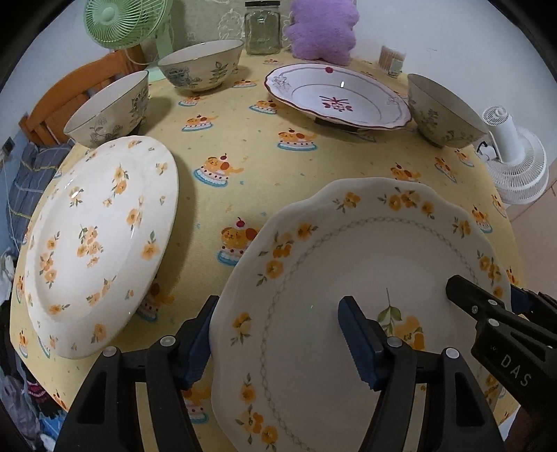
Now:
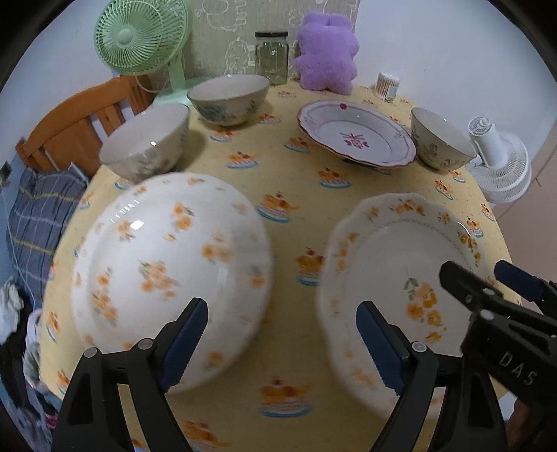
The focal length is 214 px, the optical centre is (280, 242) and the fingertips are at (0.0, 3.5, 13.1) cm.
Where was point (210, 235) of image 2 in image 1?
[137, 198]
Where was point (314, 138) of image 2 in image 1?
[277, 95]
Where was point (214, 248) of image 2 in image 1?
[136, 212]
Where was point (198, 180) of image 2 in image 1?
[137, 142]
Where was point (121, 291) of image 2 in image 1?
[62, 255]
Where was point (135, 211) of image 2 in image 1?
[83, 176]
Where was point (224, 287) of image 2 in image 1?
[129, 254]
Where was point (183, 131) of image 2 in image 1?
[136, 96]
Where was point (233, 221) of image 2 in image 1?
[154, 182]
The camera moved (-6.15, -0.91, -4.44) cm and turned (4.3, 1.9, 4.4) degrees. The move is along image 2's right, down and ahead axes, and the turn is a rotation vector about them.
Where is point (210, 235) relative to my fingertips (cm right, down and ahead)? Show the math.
In image 1: (137, 198)
Lens distortion: too large to triangulate
Estimated depth: about 18.8 cm
Right of the camera: about -6.4 cm
Down from the camera: about -0.7 cm
Offset = (right, down, depth) - fingertips = (-6.4, -0.7, 18.8) - (0.0, 3.5, 13.1) = (-6.4, -4.2, 5.7) cm
Would closing now pinch that exact spot? no
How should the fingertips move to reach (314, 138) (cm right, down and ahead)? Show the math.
In image 1: (277, 95)
Lens distortion: too large to triangulate
Estimated depth: about 23.2 cm
Right of the camera: about 4.0 cm
Down from the camera: about -12.5 cm
Offset = (right, down, depth) - fingertips = (4.0, -12.5, 23.2) - (0.0, 3.5, 13.1) = (4.0, -16.0, 10.1) cm
Would closing now pinch that exact spot? no
